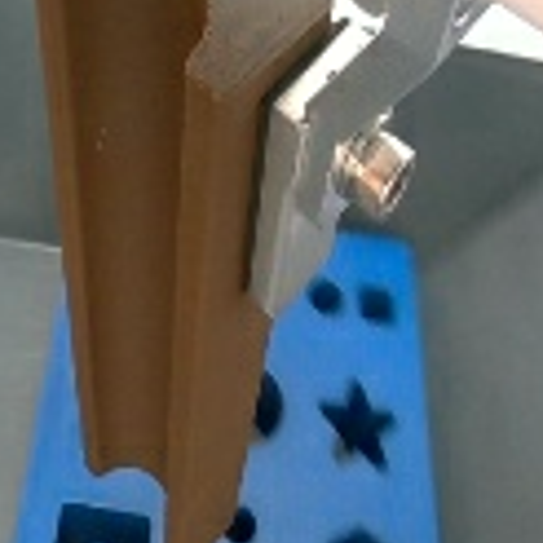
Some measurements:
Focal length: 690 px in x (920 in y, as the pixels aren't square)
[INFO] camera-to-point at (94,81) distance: 13.6 cm
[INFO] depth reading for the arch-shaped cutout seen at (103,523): 37.4 cm
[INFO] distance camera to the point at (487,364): 45.6 cm
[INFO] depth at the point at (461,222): 50.8 cm
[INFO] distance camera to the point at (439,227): 51.0 cm
